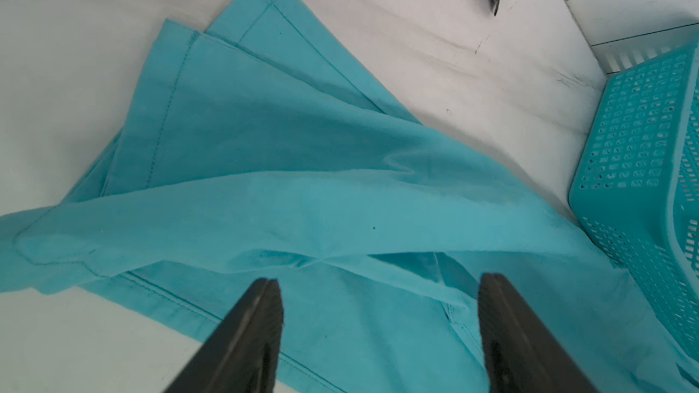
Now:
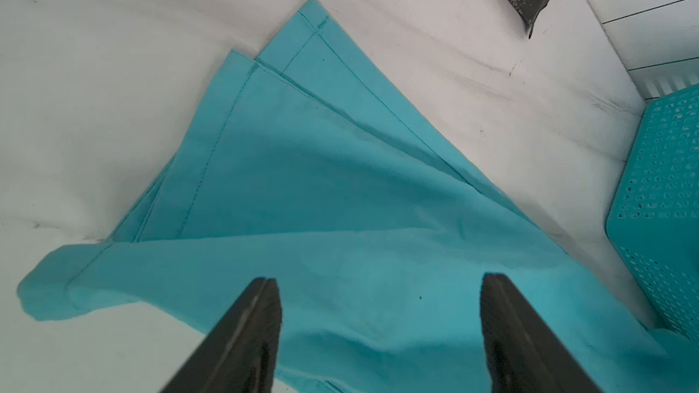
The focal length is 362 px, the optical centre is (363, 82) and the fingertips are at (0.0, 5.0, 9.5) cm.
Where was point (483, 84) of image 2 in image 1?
[449, 62]
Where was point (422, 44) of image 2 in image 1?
[385, 21]
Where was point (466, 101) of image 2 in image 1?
[432, 79]
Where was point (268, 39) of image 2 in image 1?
[217, 12]
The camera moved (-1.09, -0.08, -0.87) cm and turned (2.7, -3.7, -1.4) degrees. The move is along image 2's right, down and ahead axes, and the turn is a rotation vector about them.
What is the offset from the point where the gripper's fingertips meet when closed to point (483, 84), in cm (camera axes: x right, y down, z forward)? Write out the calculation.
Match in image 1: (449, 62)
Lens distortion: small
Without the rotation = (449, 62) rotated by (-2.7, 3.7, 1.4) degrees = (474, 81)
Shift in x = 474 − 483 = -9 px, too small to triangulate
Estimated depth ≈ 32.8 cm
Right of the camera = (x − centre x) × depth ÷ focal length = (483 − 363) × 32.8 ÷ 362 = 10.9 cm
Down from the camera = (y − centre y) × depth ÷ focal length = (84 − 82) × 32.8 ÷ 362 = 0.2 cm
From the fingertips = (right, down, depth) − fingertips = (10.9, 0.2, 32.8) − (0.0, 5.0, 9.5) = (10.9, -4.8, 23.3) cm
Is that point where the fingertips would close? no
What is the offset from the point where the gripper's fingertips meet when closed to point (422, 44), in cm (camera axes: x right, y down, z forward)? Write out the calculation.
Match in image 1: (385, 21)
Lens distortion: small
Without the rotation = (385, 21) rotated by (-2.7, 3.7, 1.4) degrees = (410, 39)
Shift in x = 410 − 422 = -12 px
Pixels from centre = 410 − 363 = 47 px
Depth = (focal length × move right − pixels from centre × move ahead) ÷ shift = (362 × (-1.09) − 47 × (-0.87)) ÷ (-12) = (-394.58 − (-40.89)) ÷ (-12) = -353.69 ÷ (-12) = 29.5 cm
Right of the camera ≈ 4.8 cm
Down from the camera ≈ -2.9 cm
From the fingertips = (right, down, depth) − fingertips = (4.8, -2.9, 29.5) − (0.0, 5.0, 9.5) = (4.8, -7.9, 20.0) cm
Is that point where the fingertips would close? no
